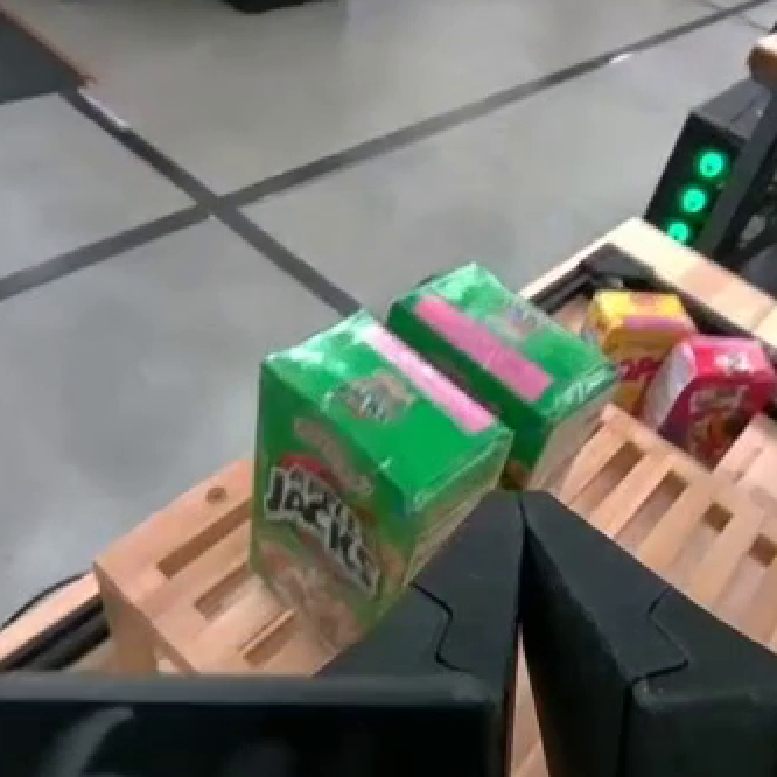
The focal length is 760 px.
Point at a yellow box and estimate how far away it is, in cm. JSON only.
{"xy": [640, 323], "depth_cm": 56.8}
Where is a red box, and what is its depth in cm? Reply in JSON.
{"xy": [712, 390], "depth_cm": 55.8}
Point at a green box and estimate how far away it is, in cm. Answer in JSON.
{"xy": [381, 458], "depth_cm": 21.2}
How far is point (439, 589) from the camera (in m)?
0.073
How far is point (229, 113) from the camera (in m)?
2.560
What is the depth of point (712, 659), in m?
0.060
